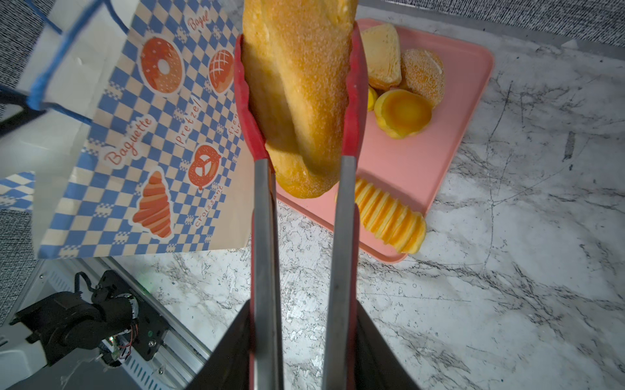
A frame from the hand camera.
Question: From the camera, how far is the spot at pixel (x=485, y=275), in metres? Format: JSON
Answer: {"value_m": 0.320}

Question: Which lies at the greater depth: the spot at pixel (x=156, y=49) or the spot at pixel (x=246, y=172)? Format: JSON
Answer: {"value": "spot at pixel (x=246, y=172)"}

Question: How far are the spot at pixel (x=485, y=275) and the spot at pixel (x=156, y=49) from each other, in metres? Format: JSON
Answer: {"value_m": 0.487}

